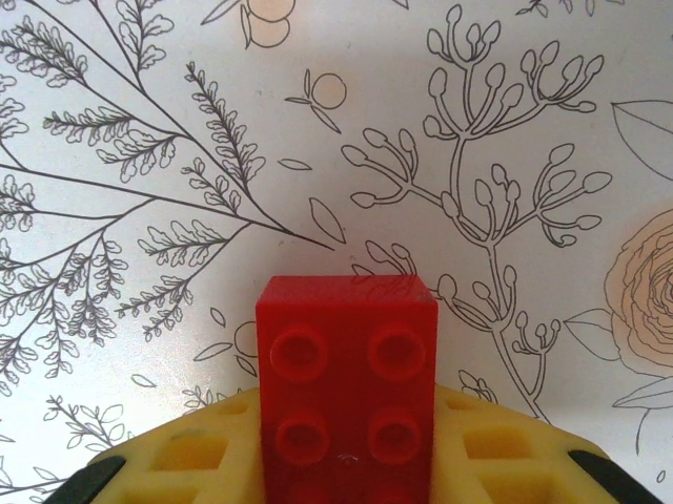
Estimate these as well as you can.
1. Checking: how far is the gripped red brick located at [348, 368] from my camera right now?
7.0 cm.
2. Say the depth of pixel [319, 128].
About 8.2 cm from the camera.
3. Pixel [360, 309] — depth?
It's roughly 6.8 cm from the lens.
